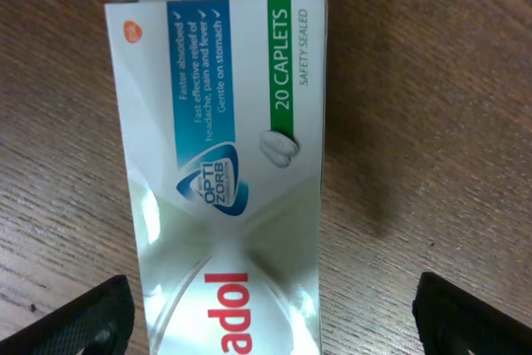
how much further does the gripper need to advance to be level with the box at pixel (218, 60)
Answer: 0.5 cm
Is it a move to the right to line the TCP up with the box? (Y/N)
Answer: N
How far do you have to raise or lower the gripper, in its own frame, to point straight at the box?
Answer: Up by 6.4 cm
